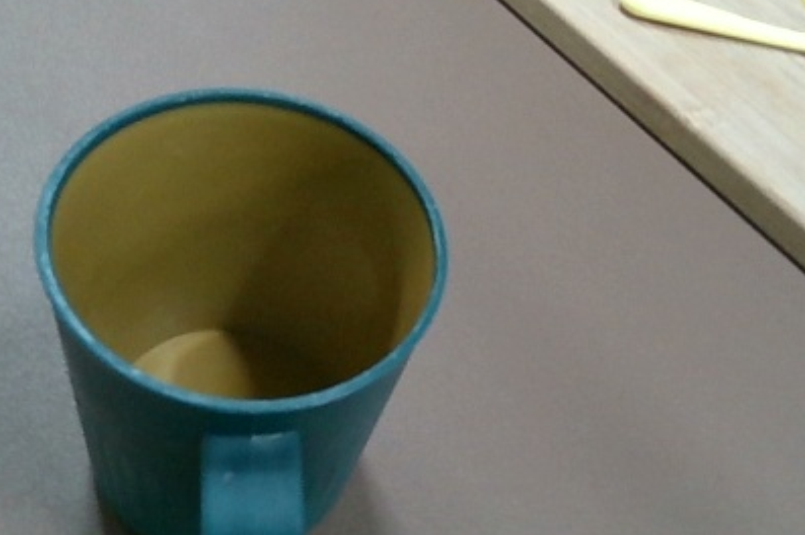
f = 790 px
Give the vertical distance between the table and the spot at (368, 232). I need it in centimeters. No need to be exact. 7cm
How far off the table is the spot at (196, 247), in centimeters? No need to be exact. 4cm
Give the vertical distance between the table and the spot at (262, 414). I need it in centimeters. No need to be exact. 10cm
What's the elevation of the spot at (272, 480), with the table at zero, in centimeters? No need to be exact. 9cm
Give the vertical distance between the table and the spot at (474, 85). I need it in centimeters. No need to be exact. 0cm
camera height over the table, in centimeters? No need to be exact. 22cm
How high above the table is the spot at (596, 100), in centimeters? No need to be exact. 0cm
